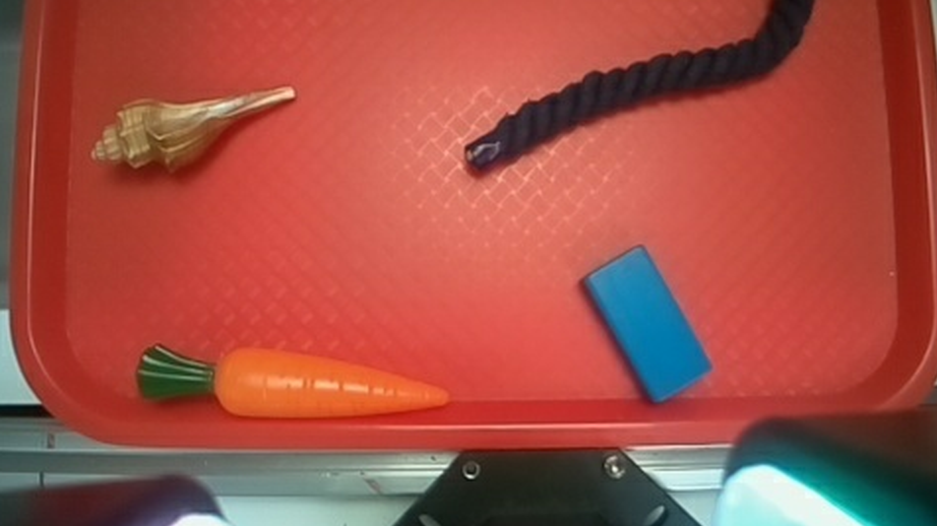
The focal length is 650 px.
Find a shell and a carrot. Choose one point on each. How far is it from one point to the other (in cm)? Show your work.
Shell: at (152, 131), depth ≈ 25.7 cm
Carrot: at (274, 385), depth ≈ 26.4 cm
Difference across the image ≈ 11.4 cm
Depth difference = 26.4 − 25.7 = 0.7 cm
Total distance = √(difference across the image² + depth difference²) = √(11.4² + 0.7²) = 11.4 cm
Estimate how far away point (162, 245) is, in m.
0.283
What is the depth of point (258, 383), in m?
0.263
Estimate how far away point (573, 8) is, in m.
0.292
